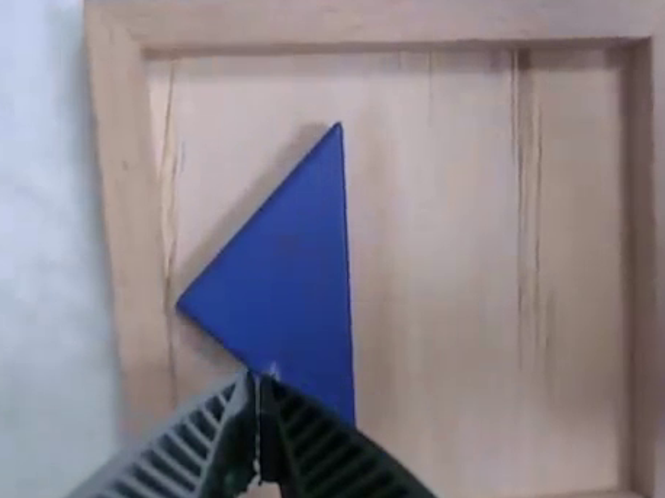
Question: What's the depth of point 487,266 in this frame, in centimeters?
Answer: 14.4 cm

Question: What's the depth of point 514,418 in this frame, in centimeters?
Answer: 14.7 cm

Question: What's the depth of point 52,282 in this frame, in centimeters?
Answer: 13.2 cm

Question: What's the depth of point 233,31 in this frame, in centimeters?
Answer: 13.4 cm

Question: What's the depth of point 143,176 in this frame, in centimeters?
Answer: 13.1 cm

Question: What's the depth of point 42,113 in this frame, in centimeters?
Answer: 13.0 cm

